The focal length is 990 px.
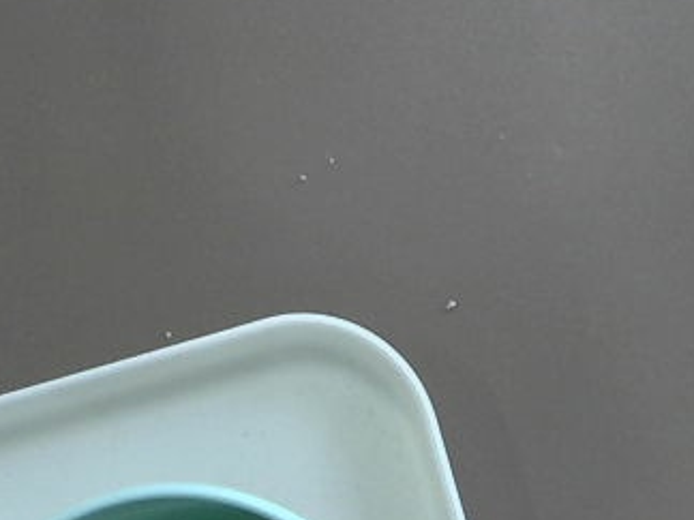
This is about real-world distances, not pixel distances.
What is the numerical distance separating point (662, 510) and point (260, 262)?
11.9cm

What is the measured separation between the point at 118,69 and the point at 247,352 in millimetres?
91

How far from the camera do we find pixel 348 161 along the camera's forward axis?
0.886ft

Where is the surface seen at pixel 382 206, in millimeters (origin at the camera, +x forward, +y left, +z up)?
(267, -10, 15)

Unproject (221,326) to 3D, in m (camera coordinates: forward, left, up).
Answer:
(0.267, 0.034, -0.018)

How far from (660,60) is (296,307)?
0.118 m

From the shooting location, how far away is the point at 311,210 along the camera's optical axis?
0.269 meters

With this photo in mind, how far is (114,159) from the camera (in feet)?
0.913

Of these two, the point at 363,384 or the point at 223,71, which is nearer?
the point at 363,384

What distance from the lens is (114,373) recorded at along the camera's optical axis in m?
0.264

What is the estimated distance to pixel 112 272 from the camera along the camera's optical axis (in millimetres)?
273

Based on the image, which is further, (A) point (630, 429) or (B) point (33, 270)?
(B) point (33, 270)

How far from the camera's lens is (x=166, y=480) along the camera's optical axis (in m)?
0.260

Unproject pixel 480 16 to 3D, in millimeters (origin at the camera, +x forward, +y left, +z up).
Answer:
(272, -37, 68)

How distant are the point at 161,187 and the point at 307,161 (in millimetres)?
42

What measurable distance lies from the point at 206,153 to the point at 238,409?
0.071 m

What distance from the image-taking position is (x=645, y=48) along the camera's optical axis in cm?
26.5

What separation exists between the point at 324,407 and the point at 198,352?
3.6cm

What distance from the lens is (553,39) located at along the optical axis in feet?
0.881

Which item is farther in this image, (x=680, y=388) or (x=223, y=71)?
(x=223, y=71)

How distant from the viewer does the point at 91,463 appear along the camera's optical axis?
0.865 ft
